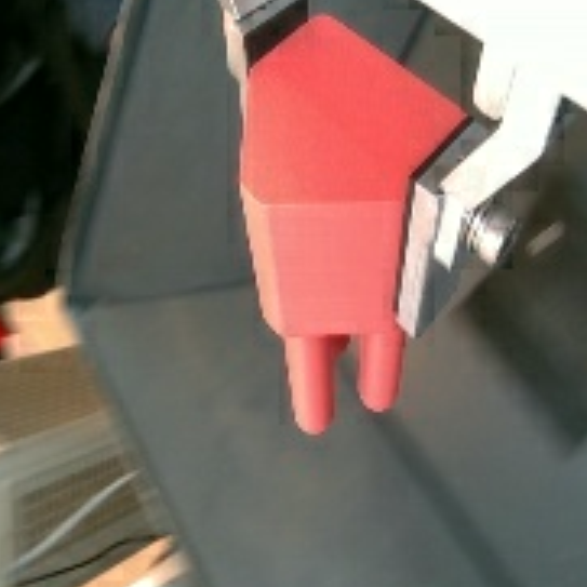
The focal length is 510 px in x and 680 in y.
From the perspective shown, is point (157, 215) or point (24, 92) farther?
point (24, 92)

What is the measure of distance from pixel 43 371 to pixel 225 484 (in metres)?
1.16

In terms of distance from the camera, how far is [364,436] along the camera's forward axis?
1.578 feet

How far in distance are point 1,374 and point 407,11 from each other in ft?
4.51

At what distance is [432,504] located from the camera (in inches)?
17.73

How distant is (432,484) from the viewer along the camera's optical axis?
1.507ft

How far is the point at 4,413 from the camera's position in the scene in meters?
1.27

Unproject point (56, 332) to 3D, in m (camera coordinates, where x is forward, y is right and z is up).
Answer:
(2.599, -1.188, -0.149)

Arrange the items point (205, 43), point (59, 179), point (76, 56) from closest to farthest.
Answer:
point (205, 43) → point (76, 56) → point (59, 179)

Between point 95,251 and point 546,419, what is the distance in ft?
1.48

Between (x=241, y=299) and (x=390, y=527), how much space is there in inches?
9.26

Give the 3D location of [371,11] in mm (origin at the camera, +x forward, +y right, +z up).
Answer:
(432, 66, 179)

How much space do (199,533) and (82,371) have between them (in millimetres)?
1131

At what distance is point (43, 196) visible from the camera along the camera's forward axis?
3.568 ft

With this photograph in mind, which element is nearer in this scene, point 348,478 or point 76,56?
point 348,478

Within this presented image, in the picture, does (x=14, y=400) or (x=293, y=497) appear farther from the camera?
(x=14, y=400)

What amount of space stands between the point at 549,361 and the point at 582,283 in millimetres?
50

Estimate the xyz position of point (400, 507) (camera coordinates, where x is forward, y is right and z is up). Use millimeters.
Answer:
(453, 98, -147)

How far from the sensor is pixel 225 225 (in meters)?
0.53

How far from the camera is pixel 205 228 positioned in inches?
20.92

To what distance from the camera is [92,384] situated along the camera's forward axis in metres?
1.42

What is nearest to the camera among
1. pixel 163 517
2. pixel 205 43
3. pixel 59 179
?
pixel 205 43

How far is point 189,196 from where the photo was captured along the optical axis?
1.696ft
